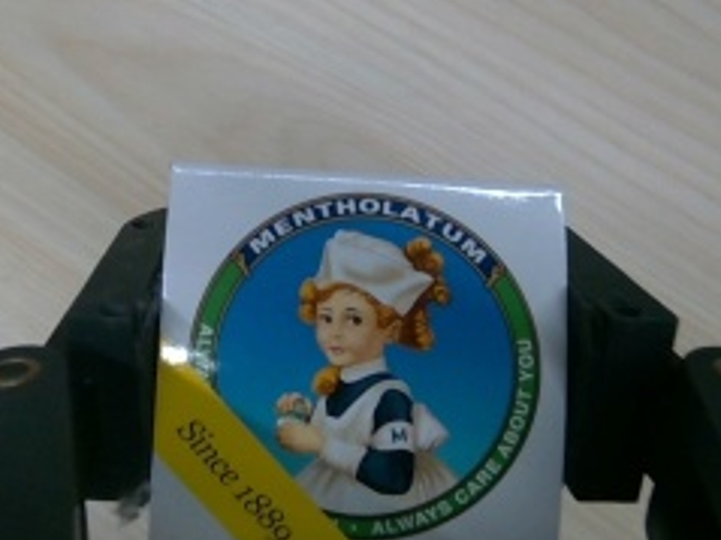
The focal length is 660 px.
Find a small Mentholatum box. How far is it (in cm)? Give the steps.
Position in the image: (363, 378)
Endpoints: (161, 364), (562, 386)
Apparent size = √((562 - 161)² + (386 - 364)²) = 402 px
Actual size ≈ 4.7 cm
Distance = focal length × actual size / apparent size = 660 × 4.7 / 402 = 7.7 cm
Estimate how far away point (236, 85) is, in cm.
20.0
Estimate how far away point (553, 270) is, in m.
0.08
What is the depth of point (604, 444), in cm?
7.5
